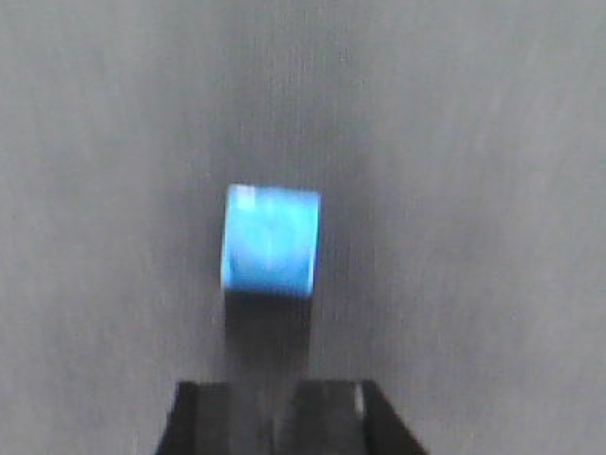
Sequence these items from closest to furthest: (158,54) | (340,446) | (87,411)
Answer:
1. (340,446)
2. (87,411)
3. (158,54)

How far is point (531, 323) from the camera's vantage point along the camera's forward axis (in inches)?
11.54

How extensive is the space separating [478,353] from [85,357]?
0.15 metres

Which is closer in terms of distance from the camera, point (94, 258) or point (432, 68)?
point (94, 258)

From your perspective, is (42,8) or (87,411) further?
(42,8)

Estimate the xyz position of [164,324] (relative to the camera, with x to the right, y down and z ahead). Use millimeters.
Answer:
(-52, 36, 284)

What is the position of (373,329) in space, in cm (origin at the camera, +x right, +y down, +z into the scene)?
(2.7, 3.9, 29.1)

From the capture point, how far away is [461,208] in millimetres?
298

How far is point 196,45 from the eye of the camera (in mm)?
298

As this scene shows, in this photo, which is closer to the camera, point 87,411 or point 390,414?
point 390,414

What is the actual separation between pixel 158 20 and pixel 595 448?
0.761 feet

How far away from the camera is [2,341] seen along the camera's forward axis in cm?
27.7

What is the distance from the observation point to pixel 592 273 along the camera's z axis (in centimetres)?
29.7

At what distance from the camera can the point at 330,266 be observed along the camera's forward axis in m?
0.29

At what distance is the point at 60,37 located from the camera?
29.6cm

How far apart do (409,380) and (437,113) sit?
0.10 m

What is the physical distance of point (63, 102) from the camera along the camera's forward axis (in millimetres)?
292

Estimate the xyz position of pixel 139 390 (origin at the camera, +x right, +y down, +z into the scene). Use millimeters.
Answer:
(-60, 60, 280)

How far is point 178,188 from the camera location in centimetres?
29.0

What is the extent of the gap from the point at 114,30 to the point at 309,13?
77mm

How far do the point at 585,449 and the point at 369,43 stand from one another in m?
0.17

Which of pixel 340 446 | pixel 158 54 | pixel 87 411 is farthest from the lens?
pixel 158 54

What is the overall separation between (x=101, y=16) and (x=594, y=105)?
19.7 centimetres
